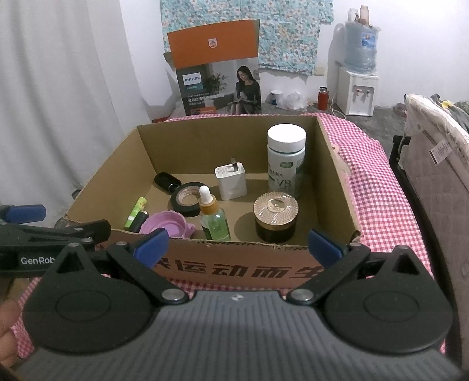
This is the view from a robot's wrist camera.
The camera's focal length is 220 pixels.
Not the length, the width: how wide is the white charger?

4.1 centimeters

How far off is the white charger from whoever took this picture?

31.4 centimeters

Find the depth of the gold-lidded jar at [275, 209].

25.3 centimeters

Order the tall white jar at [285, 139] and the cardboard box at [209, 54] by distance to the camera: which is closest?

the tall white jar

